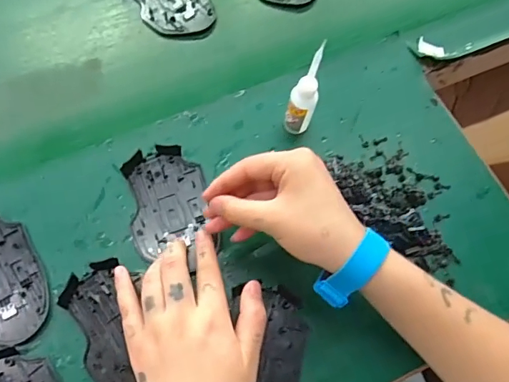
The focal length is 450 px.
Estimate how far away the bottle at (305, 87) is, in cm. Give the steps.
Edge pixels: (324, 39), (299, 134)
True size: about 8.4 cm
Apparent size = sqrt((324 - 299)^2 + (134 - 39)^2) = 98 px
Depth = focal length * true size / apparent size = 450 * 8.4 / 98 = 38.6 cm
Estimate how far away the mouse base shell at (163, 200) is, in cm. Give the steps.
Edge pixels: (169, 145), (192, 272)
True size: about 11.4 cm
Apparent size = sqrt((192 - 169)^2 + (272 - 145)^2) = 129 px
Depth = focal length * true size / apparent size = 450 * 11.4 / 129 = 39.8 cm
